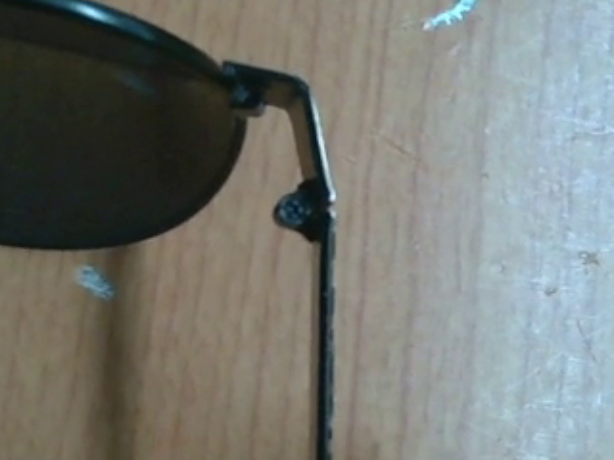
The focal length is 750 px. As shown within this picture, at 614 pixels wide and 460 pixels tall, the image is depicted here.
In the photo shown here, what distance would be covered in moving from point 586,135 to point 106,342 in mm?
80

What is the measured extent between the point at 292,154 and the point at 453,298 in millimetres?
32

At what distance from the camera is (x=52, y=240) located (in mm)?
103

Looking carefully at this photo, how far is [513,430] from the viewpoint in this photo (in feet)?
0.371

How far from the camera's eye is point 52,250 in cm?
10.5

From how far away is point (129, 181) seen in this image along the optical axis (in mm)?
97

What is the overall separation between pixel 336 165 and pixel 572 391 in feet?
0.164

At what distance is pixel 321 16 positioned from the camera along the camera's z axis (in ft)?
0.379

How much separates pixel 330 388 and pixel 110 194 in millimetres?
42

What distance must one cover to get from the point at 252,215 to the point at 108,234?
0.021m

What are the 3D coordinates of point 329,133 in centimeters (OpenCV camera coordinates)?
(0.3, -1.4, 11.4)

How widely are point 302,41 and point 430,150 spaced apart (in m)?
0.025

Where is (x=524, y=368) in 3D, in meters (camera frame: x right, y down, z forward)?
(0.033, 0.021, 0.115)

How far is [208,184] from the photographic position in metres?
0.107

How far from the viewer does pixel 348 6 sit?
11.6cm

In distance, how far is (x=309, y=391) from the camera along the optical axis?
109mm

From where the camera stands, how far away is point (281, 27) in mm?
114

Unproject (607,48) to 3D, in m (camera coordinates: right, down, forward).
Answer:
(0.047, -0.028, 0.122)
